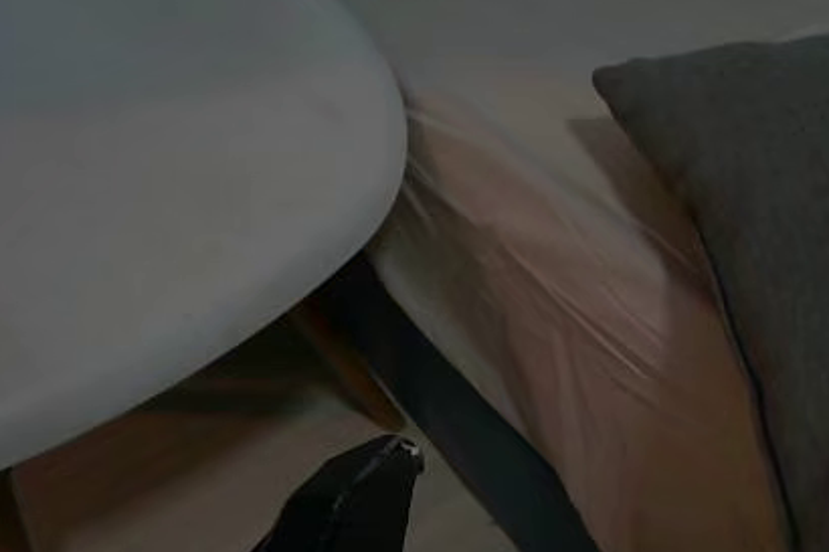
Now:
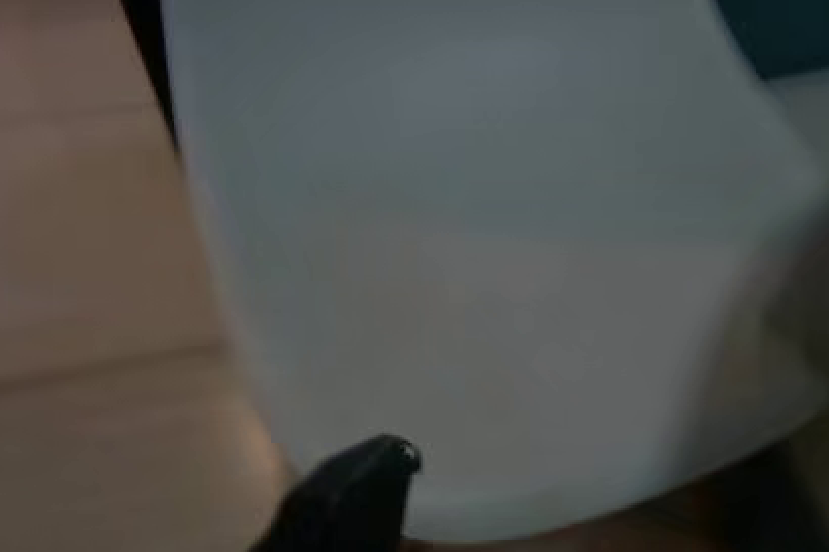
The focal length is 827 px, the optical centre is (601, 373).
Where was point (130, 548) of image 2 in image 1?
out of view
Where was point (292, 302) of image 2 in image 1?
out of view
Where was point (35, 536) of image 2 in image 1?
out of view
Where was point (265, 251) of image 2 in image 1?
out of view
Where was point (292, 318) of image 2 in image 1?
out of view
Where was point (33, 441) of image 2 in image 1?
out of view
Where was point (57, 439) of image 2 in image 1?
out of view
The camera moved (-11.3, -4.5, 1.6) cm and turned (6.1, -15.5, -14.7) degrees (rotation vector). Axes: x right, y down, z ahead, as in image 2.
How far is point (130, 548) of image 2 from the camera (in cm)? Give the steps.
Match in image 1: out of view, so can't triangulate
Depth by eye ≈ 82.4 cm
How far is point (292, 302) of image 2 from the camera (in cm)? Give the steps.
Match in image 1: out of view, so can't triangulate
Depth by eye ≈ 46.3 cm
